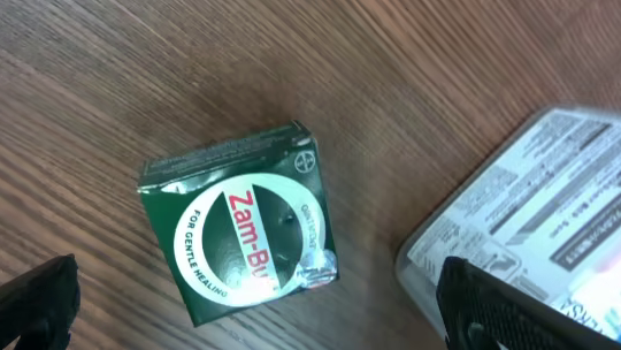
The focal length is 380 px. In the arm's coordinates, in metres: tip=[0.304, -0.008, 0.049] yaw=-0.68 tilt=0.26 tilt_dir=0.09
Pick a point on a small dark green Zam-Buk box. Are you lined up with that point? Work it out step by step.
Small dark green Zam-Buk box: pixel (235, 200)
Going straight down, the gripper lands at: (239, 213)
Gap right in the image ≈ -0.001 m
Gap up in the image ≈ 0.004 m
Image right, in the arm's axes = (cos(yaw), sin(yaw)) = (cos(-0.68), sin(-0.68)) = (0.778, -0.629)
Image up, in the arm's axes = (-sin(yaw), cos(yaw)) = (0.629, 0.778)
Move = gap right × image right + gap up × image up = -0.001 × (0.778, -0.629) + 0.004 × (0.629, 0.778) = (0.002, 0.004) m
New position = tip + move = (0.304, -0.008) + (0.002, 0.004) = (0.306, -0.004) m
Length of the move = √(0.002² + 0.004²) = 0.004 m
Lined up (within 0.02 m)? 0.004 < 0.02, so yes
